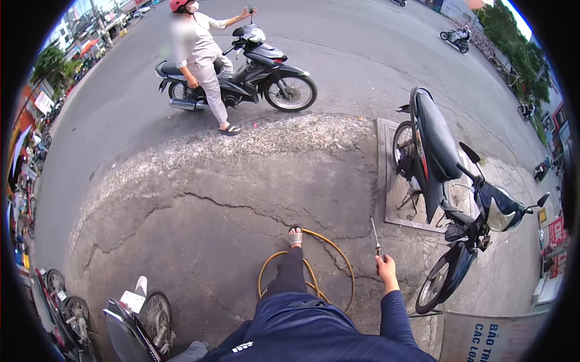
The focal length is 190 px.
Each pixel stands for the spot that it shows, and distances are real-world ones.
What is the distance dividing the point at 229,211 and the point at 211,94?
3.532 feet

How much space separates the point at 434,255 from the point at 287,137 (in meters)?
1.884

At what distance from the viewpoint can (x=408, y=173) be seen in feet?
4.266

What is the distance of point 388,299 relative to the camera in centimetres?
45.0

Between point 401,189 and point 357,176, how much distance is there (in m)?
0.487

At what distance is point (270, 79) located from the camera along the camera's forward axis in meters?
1.504

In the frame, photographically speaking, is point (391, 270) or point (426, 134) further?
point (426, 134)

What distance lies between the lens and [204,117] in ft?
6.537

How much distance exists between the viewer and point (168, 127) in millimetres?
1814

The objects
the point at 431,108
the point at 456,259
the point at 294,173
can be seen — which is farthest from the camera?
the point at 294,173

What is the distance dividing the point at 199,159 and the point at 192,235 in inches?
28.62

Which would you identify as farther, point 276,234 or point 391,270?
point 276,234

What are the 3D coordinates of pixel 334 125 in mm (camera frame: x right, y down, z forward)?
(463, -654, 1904)

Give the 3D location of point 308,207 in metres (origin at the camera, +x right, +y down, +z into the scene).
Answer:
(0.139, 0.170, 1.532)

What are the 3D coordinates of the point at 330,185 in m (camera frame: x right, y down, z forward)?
(0.344, -0.007, 1.629)

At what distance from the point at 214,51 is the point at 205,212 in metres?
1.473

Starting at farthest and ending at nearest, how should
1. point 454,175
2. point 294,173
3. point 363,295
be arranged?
point 294,173 → point 363,295 → point 454,175

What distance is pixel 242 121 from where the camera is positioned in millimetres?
1933

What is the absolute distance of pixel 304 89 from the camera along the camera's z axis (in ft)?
5.688

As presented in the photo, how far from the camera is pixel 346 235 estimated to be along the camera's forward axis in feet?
4.710

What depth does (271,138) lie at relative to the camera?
1755 mm

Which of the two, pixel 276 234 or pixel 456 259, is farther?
pixel 276 234

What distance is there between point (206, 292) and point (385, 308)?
1.347 meters
